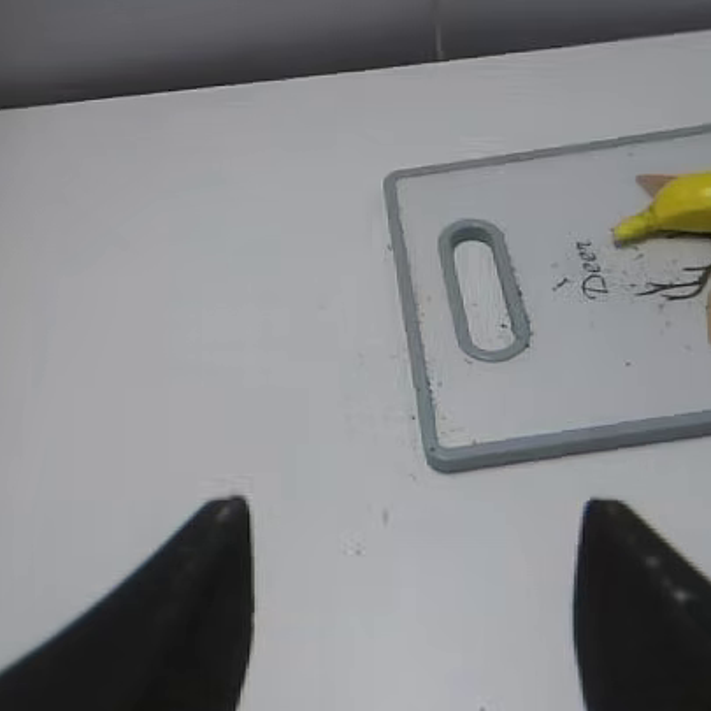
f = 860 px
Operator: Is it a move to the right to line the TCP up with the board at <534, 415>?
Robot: Yes
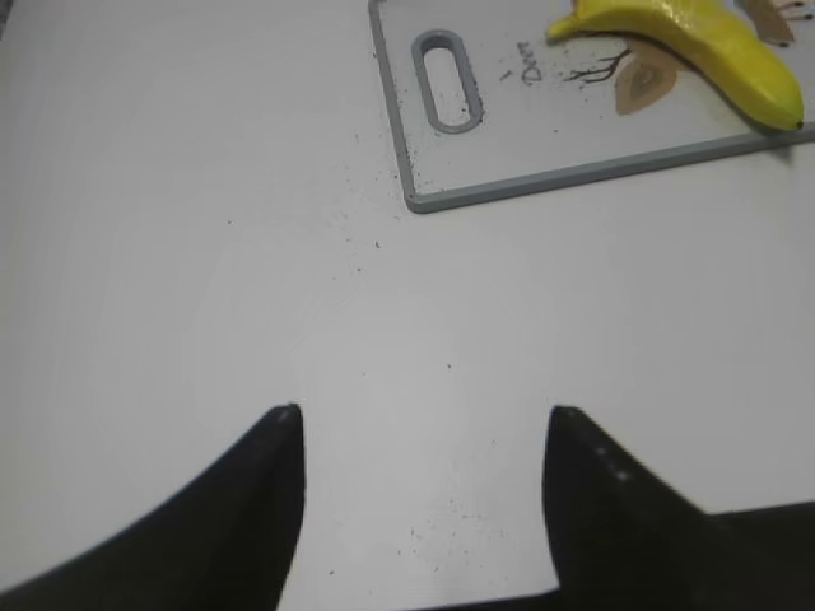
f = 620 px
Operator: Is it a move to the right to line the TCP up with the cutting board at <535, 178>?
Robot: Yes
